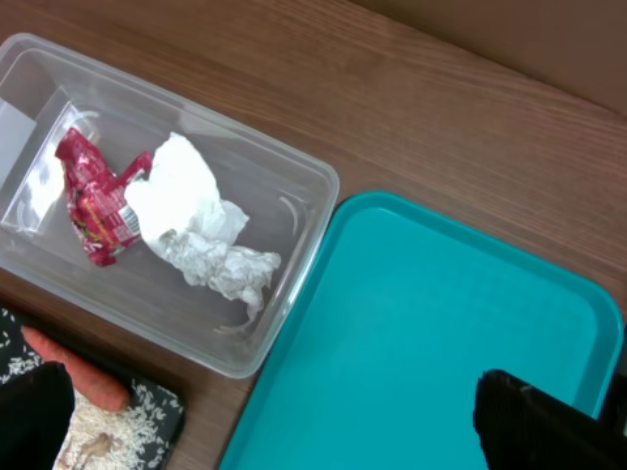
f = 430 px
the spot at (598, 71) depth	444 millimeters
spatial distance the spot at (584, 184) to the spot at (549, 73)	124 millimeters
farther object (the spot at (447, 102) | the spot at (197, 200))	the spot at (447, 102)
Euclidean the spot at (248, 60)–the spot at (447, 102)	223 millimeters
